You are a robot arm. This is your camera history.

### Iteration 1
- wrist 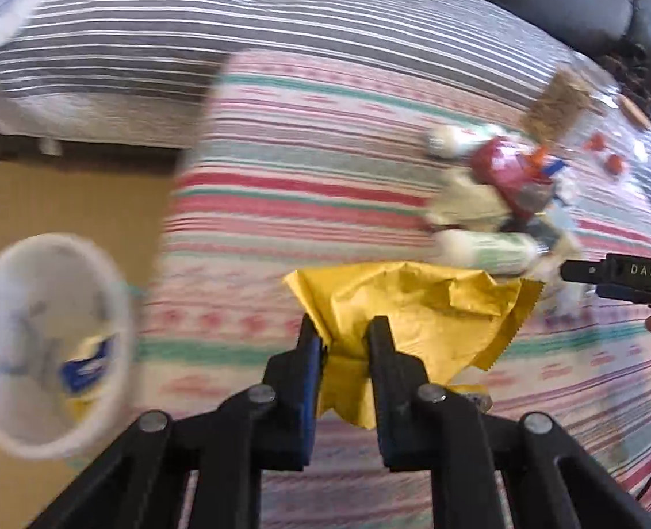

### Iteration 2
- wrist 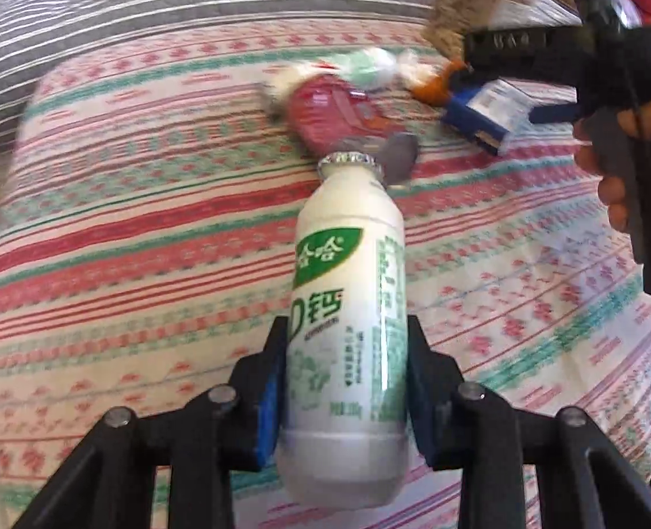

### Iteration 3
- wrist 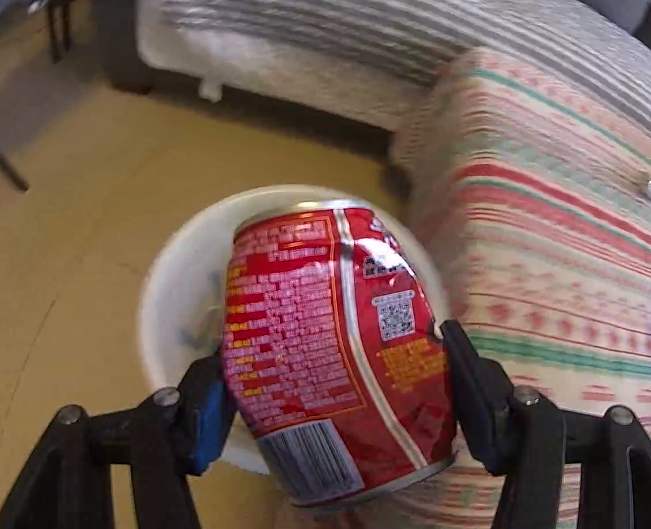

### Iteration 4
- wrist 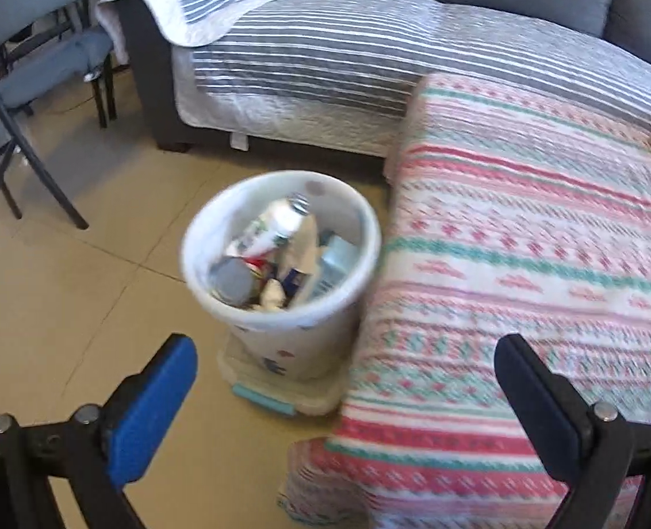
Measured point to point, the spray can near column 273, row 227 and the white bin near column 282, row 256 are 3.3 cm apart.
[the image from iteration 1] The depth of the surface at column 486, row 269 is 25.7 cm.
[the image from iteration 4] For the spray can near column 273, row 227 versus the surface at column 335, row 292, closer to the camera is the surface at column 335, row 292.
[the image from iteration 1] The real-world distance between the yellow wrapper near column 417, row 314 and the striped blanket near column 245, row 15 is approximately 47.2 cm.
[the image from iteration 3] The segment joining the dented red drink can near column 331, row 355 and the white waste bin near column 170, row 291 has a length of 16.6 cm.
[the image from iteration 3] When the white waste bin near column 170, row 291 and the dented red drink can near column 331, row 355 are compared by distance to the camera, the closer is the dented red drink can.
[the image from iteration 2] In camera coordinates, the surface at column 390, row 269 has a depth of 10.6 cm.
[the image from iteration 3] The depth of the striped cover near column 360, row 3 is 38.7 cm.
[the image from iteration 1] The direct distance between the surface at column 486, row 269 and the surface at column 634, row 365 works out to 23.0 cm.
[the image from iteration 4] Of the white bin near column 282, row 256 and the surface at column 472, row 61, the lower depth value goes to the white bin near column 282, row 256.
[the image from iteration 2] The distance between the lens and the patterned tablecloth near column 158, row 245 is 18.4 cm.
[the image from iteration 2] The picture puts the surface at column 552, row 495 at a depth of 5.1 cm.
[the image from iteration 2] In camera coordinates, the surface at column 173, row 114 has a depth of 23.1 cm.
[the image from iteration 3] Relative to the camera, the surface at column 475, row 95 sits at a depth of 31.2 cm.
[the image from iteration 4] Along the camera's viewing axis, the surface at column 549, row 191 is 32.9 cm out.
